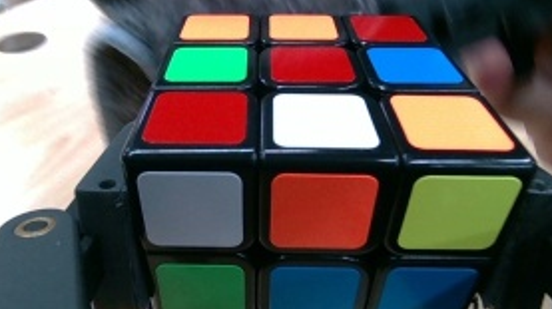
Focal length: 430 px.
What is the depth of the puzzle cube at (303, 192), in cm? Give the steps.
Real size: about 6.0 cm
Edge pixels: (131, 188), (519, 199)
Size in pixels = sqrt((519 - 131)^2 + (199 - 188)^2) = 388 px
Distance = focal length * real size / size in pixels = 430 * 6.0 / 388 = 6.6 cm
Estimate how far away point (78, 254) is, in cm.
6.5
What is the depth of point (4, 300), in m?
0.06
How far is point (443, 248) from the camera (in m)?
0.07
